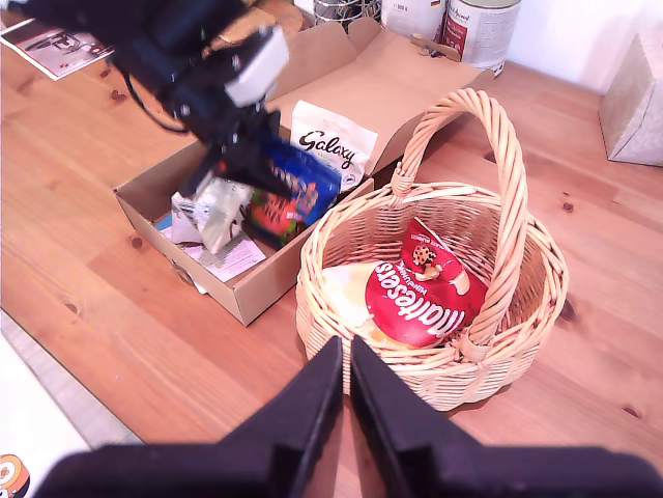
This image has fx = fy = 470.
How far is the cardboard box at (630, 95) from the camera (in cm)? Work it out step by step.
Physical size: about 14.7 cm
Edge pixels: (630, 47), (630, 161)
Apparent size = 161 - 47 = 114 px
Distance from the camera = focal length * physical size / apparent size = 470 * 14.7 / 114 = 60.6 cm
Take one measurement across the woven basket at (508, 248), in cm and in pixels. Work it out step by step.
Physical size: about 19.2 cm
Edge pixels: (366, 195), (533, 357)
Apparent size = sqrt((533 - 366)^2 + (357 - 195)^2) = 233 px
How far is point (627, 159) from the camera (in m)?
0.623
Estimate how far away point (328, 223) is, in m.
0.408
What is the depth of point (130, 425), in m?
0.419
